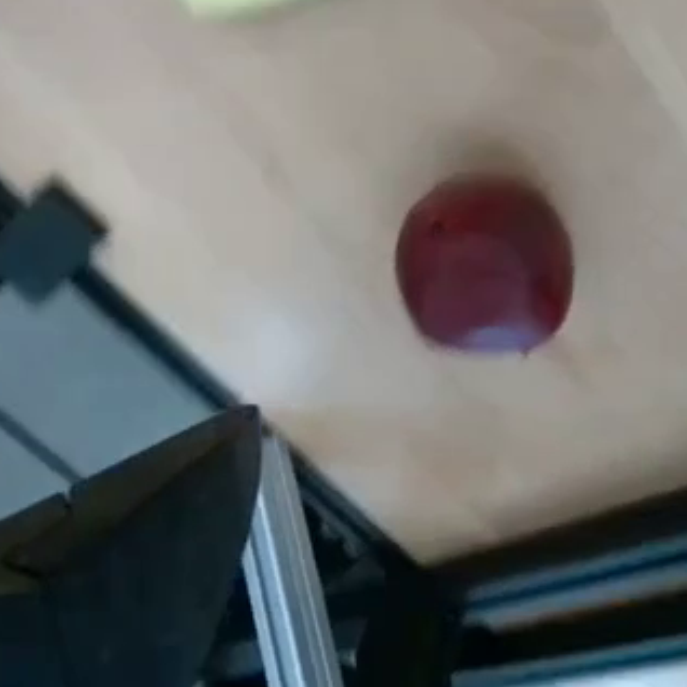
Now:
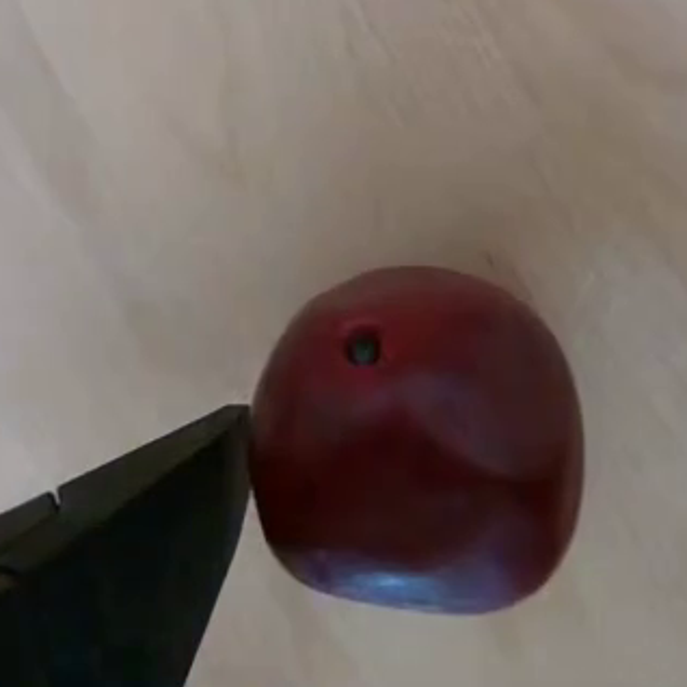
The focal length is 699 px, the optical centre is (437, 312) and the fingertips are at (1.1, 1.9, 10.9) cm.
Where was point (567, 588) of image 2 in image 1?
[603, 338]
